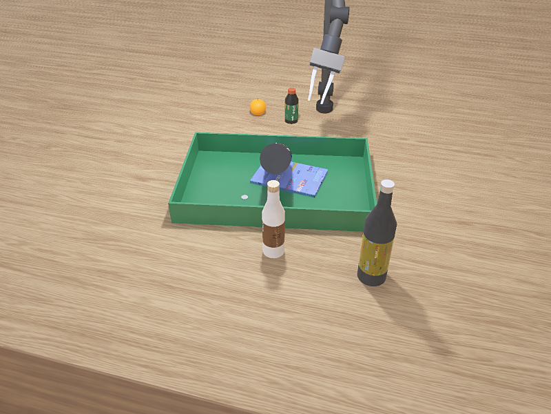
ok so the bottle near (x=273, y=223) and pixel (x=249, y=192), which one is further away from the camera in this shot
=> Pixel (x=249, y=192).
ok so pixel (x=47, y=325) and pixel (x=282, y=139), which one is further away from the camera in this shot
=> Pixel (x=282, y=139).
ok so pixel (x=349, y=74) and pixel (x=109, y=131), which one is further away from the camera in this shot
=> Pixel (x=349, y=74).
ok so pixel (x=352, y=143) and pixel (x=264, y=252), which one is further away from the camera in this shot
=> Pixel (x=352, y=143).
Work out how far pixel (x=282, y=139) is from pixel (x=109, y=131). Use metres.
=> 0.68 meters.
